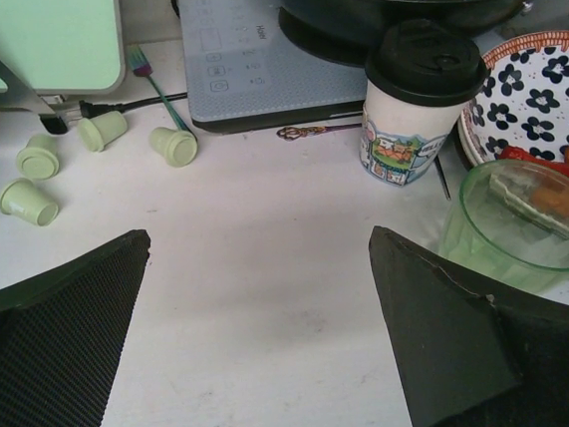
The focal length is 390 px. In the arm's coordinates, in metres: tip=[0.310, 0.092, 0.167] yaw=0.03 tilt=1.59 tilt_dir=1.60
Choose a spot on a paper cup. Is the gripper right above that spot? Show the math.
Paper cup: at (22, 201)
Spot straight below the gripper: (266, 369)
Offset right in the picture ~ -0.205 m
Offset up in the picture ~ 0.128 m
Picture right, in the arm's axes = (cos(yaw), sin(yaw)) = (cos(0.03), sin(0.03)) = (1.000, 0.030)
Picture up, in the arm's axes = (-sin(yaw), cos(yaw)) = (-0.030, 1.000)
Move = offset right * picture right + offset up * picture up = -0.205 * (1.000, 0.030) + 0.128 * (-0.030, 1.000) = (-0.209, 0.122) m
New position = tip + move = (0.310, 0.092) + (-0.209, 0.122) = (0.101, 0.214) m
Distance to move = sqrt((-0.209)**2 + 0.122**2) = 0.242 m
Lined up (within 0.02 m)? 0.242 >= 0.02, so no
